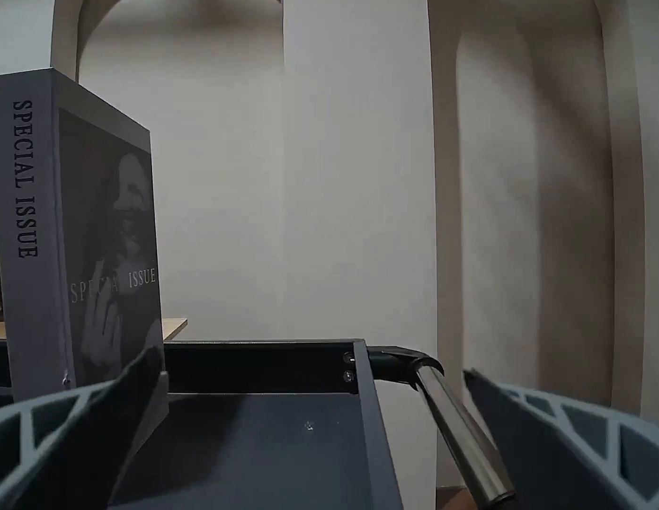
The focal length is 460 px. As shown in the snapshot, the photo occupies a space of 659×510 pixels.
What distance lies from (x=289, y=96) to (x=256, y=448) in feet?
4.348

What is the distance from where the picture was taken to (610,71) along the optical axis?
1.712m

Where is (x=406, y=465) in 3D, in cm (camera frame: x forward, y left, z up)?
(152.6, -26.3, -71.1)

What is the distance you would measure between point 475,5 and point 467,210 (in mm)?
808

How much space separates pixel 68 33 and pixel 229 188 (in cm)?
82.3

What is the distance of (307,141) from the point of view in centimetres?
150.1

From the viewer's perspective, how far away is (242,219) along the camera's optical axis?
1.679 metres

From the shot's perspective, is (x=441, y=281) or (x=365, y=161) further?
(x=441, y=281)

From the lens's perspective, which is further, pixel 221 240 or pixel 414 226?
pixel 221 240

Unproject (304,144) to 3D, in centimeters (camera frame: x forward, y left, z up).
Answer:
(150.0, 8.2, 36.2)

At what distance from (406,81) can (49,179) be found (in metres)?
1.438

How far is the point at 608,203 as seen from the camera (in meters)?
1.766

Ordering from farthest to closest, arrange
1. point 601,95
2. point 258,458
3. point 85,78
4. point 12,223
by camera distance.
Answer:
1. point 601,95
2. point 85,78
3. point 258,458
4. point 12,223

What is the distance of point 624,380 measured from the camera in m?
1.680

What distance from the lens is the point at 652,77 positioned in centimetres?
157.5

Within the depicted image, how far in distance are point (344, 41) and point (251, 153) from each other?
1.671ft

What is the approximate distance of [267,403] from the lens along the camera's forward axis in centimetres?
45.3

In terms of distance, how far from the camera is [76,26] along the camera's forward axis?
159.1cm

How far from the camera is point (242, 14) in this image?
166.1 centimetres

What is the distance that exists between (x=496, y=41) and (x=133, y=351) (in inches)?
72.22

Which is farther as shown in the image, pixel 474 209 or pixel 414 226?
pixel 474 209

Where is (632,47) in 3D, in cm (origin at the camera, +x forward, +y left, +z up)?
(157.7, -113.2, 77.5)

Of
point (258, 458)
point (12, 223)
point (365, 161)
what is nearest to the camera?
point (12, 223)
